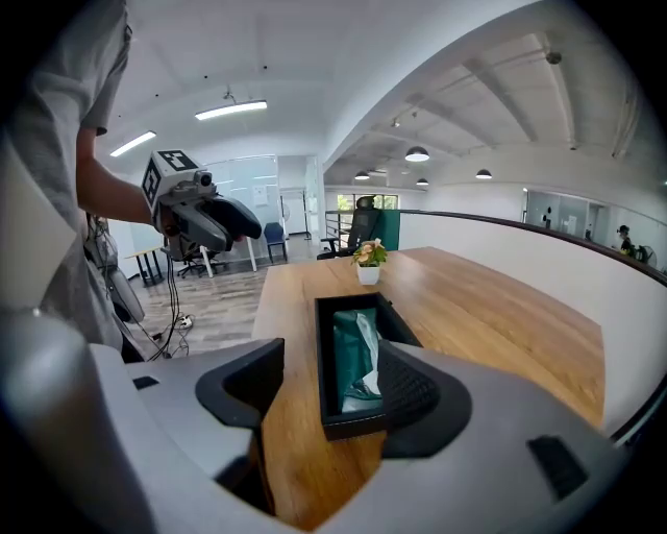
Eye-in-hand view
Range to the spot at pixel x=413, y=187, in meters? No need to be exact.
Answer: around 5.90 m
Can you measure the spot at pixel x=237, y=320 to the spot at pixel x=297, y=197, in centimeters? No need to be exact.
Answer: around 466 cm
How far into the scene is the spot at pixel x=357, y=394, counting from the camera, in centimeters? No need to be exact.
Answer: around 13 cm
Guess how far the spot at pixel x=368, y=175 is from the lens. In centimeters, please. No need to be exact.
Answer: around 548 cm
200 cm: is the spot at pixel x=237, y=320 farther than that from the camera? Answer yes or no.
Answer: no
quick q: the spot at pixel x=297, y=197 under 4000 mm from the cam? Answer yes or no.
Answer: no
